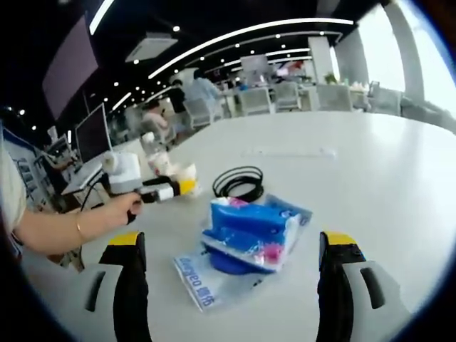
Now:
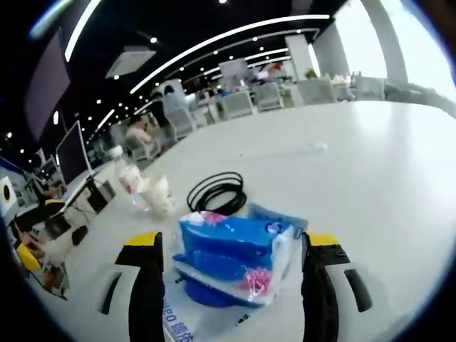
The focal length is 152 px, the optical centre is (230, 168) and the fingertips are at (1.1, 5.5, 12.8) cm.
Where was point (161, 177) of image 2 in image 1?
[190, 164]
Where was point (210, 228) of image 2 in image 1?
[235, 210]
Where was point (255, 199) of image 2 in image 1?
[272, 192]
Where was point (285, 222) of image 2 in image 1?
[295, 211]
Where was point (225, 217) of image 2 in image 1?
[247, 203]
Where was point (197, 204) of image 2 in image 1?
[220, 191]
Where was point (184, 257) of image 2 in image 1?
[212, 232]
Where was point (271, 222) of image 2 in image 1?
[284, 210]
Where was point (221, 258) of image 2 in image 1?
[243, 233]
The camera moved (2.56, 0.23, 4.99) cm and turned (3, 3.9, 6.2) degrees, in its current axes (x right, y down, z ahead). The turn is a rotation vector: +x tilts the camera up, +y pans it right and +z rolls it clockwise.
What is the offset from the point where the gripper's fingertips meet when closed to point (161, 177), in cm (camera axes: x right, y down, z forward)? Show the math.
Match in image 1: (190, 164)
Lens distortion: too large to triangulate
Depth by eye ≈ 29.4 cm
Right of the camera ≈ -14.6 cm
Down from the camera ≈ 1.8 cm
From the fingertips = (right, down, depth) - fingertips = (-14.6, 1.8, 29.4) - (1.1, 5.5, 12.8) = (-15.7, -3.7, 16.6) cm
If I closed now, would that point be between the fingertips? no
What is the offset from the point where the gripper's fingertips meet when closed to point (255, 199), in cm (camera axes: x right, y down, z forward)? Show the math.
Match in image 1: (272, 192)
Lens distortion: small
Without the rotation = (272, 192) rotated by (-3, -3.9, -6.2) degrees = (264, 196)
Parallax in x = 264 - 255 = 9 px, too small to triangulate
Depth by eye ≈ 26.0 cm
Right of the camera ≈ 4.3 cm
Down from the camera ≈ 5.5 cm
From the fingertips = (right, down, depth) - fingertips = (4.3, 5.5, 26.0) - (1.1, 5.5, 12.8) = (3.2, 0.0, 13.2) cm
If I closed now, would that point be between the fingertips? no
